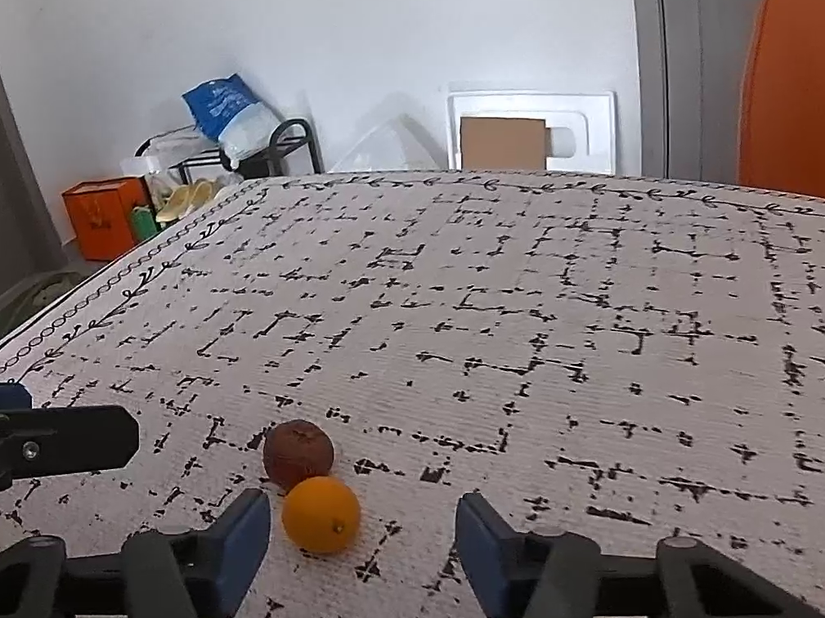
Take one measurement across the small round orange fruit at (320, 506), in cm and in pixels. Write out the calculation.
Actual size ≈ 2.4 cm
Edges: (320, 476), (320, 553)
Apparent size = 553 - 476 = 77 px
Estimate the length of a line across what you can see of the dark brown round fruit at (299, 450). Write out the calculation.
Actual size ≈ 2.5 cm
Edges: (264, 466), (329, 438)
Apparent size = √((329 - 264)² + (466 - 438)²) = 71 px
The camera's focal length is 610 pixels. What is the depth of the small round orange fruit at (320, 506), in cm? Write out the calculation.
Depth = focal length × actual size / apparent size = 610 × 2.4 / 77 = 19.0 cm
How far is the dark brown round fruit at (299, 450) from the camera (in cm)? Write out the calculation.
Depth = focal length × actual size / apparent size = 610 × 2.5 / 71 = 21.5 cm
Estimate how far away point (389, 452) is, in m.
0.220
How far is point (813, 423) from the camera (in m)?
0.181
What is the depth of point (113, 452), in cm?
16.3
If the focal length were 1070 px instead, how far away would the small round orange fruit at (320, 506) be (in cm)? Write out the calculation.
Depth = focal length × actual size / apparent size = 1070 × 2.4 / 77 = 33.4 cm
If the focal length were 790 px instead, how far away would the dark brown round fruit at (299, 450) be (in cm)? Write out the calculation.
Depth = focal length × actual size / apparent size = 790 × 2.5 / 71 = 27.8 cm
